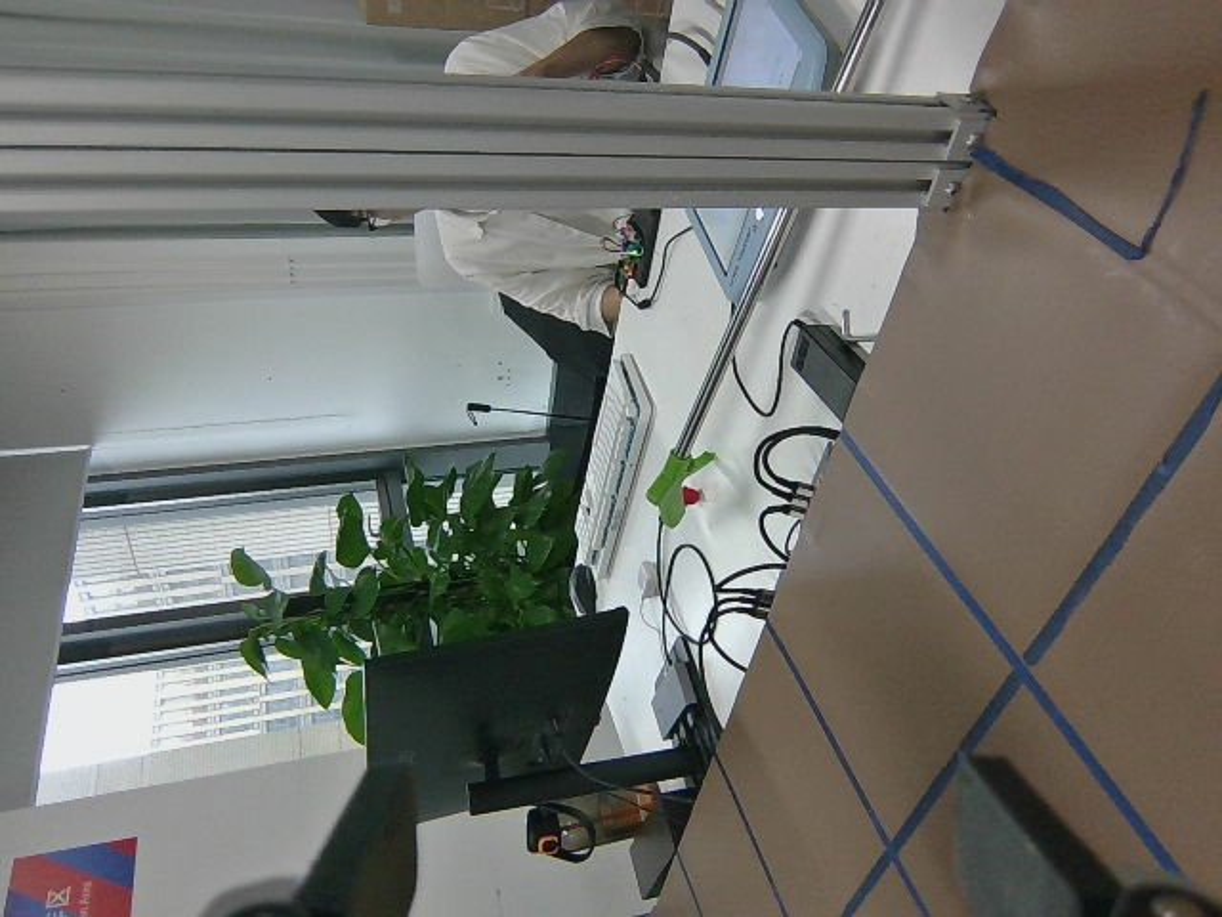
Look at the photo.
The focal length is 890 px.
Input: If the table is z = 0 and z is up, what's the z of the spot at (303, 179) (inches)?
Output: 15.7
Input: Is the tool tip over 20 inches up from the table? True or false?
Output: false
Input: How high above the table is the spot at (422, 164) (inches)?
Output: 13.4
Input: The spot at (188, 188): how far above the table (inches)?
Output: 17.7
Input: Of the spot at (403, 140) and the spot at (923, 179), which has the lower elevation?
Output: spot at (923, 179)
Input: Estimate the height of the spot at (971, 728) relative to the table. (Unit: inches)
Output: 0.0
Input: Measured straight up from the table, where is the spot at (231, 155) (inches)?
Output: 16.9
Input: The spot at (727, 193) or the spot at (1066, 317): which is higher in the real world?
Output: spot at (727, 193)
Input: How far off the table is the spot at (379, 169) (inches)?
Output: 14.2
